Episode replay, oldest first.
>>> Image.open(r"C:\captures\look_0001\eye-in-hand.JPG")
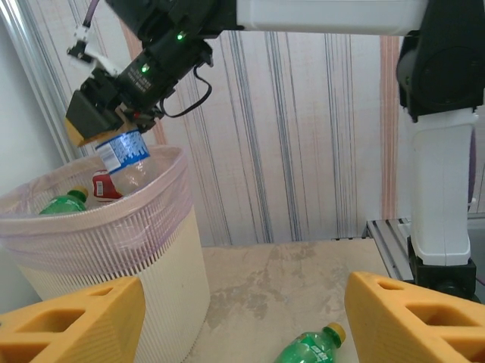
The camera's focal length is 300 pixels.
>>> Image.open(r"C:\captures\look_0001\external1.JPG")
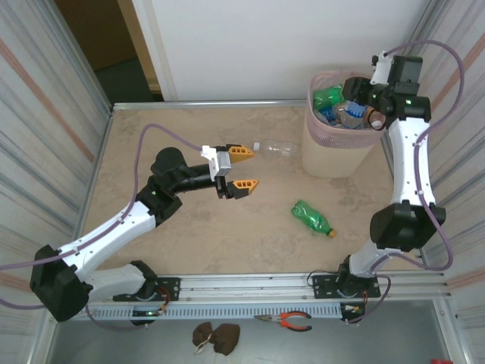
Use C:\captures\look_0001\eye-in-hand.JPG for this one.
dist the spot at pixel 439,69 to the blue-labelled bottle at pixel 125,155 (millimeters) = 356
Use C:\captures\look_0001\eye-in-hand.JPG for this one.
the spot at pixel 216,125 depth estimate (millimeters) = 692
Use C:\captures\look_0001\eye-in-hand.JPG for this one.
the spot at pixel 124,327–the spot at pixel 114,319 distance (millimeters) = 8
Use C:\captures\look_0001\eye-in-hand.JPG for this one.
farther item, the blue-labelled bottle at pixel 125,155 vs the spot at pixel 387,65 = spot at pixel 387,65
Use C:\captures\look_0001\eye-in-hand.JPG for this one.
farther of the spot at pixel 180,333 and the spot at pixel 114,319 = spot at pixel 180,333
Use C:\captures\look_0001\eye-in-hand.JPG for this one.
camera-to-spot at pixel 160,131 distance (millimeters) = 721
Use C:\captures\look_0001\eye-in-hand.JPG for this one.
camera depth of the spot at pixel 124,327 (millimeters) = 81
